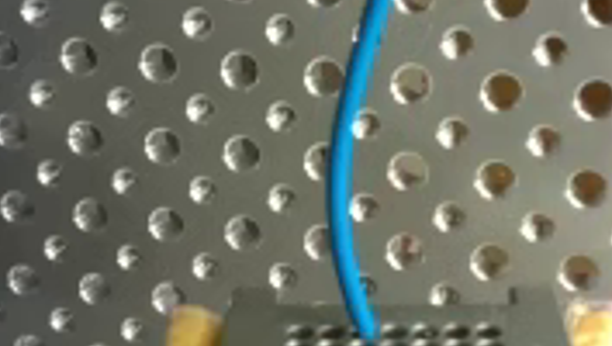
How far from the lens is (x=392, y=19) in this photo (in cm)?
22.1

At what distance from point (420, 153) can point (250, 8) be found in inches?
1.92

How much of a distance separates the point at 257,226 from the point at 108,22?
0.058m

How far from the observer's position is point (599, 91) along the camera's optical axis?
0.709 ft

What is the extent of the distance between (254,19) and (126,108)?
0.132 ft

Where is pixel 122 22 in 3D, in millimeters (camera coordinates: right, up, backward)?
(-42, 34, -242)

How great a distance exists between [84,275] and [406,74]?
9.7 centimetres

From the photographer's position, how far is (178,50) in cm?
23.8

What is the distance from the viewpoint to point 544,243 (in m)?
0.227

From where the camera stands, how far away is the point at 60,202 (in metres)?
0.260

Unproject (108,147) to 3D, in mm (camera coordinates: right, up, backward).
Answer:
(-46, 6, -251)

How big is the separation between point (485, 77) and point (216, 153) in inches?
2.59

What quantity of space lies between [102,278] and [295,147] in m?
0.065

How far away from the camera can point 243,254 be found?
0.819 feet

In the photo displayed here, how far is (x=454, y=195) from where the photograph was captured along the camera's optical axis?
0.230 meters

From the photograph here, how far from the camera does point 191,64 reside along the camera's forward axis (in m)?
0.238

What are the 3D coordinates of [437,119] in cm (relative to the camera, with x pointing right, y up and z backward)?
(2.9, 1.2, -22.5)

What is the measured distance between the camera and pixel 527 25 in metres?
0.213
